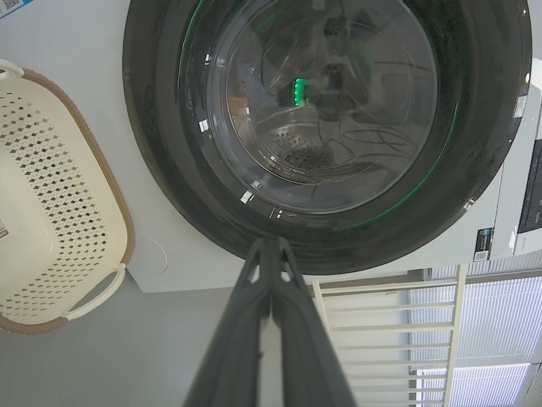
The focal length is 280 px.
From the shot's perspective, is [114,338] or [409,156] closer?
[409,156]

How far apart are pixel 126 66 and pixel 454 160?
399 millimetres

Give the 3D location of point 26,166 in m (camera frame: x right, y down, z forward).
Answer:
(-0.360, -0.054, 0.399)

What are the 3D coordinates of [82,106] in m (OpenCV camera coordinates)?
(-0.266, -0.136, 0.383)

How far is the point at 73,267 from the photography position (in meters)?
0.41

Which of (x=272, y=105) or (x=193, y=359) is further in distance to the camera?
(x=193, y=359)

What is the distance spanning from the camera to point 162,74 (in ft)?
1.03

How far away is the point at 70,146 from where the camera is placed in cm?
38.8

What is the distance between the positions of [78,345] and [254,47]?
0.53 meters

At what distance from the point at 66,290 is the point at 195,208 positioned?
0.645 ft

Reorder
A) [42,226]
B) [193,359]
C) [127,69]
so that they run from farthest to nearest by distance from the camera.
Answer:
[193,359]
[42,226]
[127,69]

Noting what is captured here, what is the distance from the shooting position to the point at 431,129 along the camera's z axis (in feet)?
1.04

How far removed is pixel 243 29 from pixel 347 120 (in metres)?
0.17

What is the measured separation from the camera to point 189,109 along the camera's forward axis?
341mm

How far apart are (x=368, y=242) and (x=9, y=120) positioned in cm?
51.4

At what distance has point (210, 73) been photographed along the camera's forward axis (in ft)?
1.12

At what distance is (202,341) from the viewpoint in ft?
2.64

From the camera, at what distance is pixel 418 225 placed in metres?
0.36

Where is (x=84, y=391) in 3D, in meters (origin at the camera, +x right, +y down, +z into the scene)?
(-0.306, 0.308, 0.449)

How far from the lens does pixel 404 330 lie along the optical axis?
1.48 m

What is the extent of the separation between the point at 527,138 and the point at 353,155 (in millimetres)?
208

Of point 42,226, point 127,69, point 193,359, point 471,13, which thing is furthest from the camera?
point 193,359
